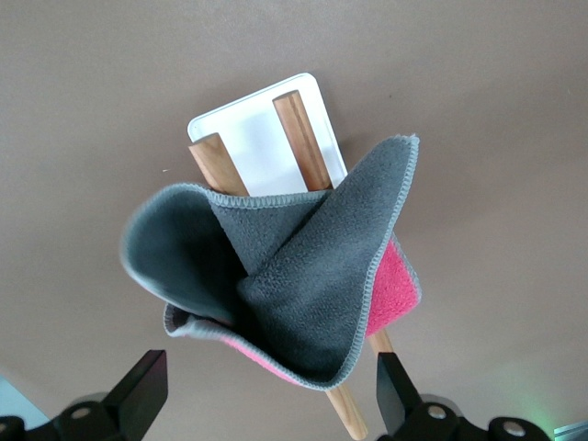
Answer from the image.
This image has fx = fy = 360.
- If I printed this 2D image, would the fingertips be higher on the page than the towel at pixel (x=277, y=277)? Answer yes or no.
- no
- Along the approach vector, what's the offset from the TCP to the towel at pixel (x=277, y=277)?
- 0.016 m
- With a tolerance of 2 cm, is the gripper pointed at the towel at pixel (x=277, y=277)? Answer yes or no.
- no
